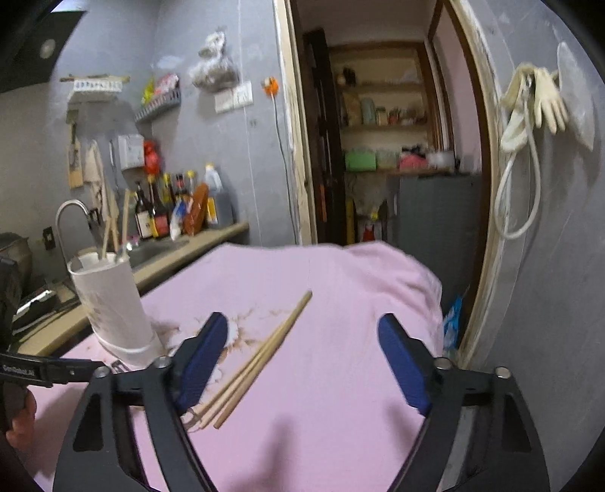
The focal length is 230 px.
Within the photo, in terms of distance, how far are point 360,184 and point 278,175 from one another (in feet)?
4.441

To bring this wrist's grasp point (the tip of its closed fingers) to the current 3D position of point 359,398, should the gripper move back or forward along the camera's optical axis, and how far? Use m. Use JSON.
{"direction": "forward", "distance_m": 0.037}

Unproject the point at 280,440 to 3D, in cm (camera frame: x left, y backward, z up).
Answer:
(1.5, -13.6, -14.6)

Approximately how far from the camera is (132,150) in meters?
0.758

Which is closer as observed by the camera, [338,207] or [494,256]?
[494,256]

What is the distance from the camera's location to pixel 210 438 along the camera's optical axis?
137mm

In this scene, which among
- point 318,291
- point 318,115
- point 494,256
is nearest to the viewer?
point 318,291

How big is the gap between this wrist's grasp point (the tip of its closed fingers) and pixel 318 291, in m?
0.220

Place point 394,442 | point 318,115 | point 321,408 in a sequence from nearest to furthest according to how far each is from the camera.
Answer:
point 394,442 → point 321,408 → point 318,115

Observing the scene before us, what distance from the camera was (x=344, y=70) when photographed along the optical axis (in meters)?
1.558

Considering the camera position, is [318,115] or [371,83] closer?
[318,115]

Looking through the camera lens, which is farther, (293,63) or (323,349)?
(293,63)

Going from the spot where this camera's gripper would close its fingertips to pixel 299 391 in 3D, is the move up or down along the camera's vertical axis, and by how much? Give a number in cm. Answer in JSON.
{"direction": "down", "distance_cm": 9.0}

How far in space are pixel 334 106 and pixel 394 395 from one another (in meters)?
1.712

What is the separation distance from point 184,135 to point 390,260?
0.978 metres

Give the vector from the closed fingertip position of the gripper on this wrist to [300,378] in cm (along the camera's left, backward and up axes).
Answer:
(0.1, -7.2, -8.4)

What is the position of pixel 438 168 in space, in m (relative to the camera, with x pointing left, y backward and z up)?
(-0.730, -1.019, 0.444)

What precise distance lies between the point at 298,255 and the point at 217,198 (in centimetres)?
48.6

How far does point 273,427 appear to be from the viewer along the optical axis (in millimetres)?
150

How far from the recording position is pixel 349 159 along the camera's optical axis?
1753 mm

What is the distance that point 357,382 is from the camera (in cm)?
18.4

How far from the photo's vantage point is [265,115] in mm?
717

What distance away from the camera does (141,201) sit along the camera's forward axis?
811 mm

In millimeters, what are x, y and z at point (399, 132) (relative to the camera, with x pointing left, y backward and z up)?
(-847, -1666, 1026)

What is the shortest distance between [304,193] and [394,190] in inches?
23.53

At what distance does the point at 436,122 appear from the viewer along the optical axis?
140.2 cm

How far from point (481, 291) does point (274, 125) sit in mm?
998
